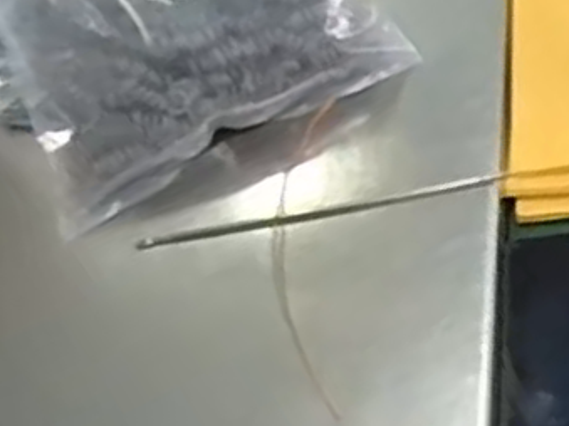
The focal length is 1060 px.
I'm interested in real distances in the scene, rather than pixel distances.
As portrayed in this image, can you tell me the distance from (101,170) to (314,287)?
0.13 metres

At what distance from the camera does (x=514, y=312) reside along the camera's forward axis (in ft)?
1.39

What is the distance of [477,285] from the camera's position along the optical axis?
432 mm

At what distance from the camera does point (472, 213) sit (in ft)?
1.49

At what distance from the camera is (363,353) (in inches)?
16.78

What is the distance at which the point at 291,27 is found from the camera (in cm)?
50.4

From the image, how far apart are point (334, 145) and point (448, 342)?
0.422ft

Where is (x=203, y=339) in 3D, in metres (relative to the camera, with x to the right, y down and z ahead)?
(-0.032, 0.053, 0.458)

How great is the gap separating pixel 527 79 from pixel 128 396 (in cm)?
23.2

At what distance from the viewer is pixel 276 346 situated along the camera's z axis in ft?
1.45

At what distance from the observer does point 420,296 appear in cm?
43.6

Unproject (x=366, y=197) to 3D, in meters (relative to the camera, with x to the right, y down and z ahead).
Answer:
(0.038, -0.007, 0.483)

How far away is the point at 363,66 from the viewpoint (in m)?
0.51

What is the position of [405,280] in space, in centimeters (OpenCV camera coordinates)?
(5.1, 2.8, 44.3)

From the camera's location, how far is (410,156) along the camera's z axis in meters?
0.49
